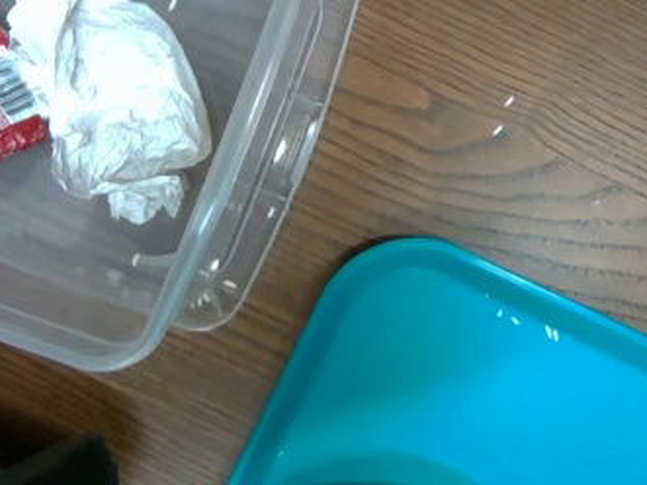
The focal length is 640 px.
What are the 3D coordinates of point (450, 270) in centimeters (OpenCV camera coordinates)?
(6.1, 1.3, 29.6)

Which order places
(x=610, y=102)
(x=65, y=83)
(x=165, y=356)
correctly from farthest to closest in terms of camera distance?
(x=165, y=356) → (x=610, y=102) → (x=65, y=83)

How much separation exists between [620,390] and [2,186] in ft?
1.01

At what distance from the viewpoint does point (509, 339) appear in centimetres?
29.5

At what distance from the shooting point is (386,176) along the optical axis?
0.30 meters

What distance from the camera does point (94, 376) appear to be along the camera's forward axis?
32.1cm

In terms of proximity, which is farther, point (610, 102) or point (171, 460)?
point (171, 460)

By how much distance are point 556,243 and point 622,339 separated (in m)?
0.06

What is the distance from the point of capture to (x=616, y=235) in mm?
291

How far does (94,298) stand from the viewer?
316 millimetres

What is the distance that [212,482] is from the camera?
31.6 centimetres

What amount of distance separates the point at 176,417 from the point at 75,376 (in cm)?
5.2

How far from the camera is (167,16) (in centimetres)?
30.3

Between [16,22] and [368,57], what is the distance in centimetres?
14.5

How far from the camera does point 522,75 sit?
294 millimetres

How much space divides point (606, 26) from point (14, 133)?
0.26 metres

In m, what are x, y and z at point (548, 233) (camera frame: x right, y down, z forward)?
(0.109, -0.004, 0.295)

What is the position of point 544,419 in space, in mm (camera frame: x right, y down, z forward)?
(107, 86, 295)

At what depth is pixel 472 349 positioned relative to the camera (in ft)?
0.98

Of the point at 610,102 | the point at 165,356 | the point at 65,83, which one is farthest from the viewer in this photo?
the point at 165,356

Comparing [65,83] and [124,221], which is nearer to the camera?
[65,83]

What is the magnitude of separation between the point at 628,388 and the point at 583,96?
14.3 cm
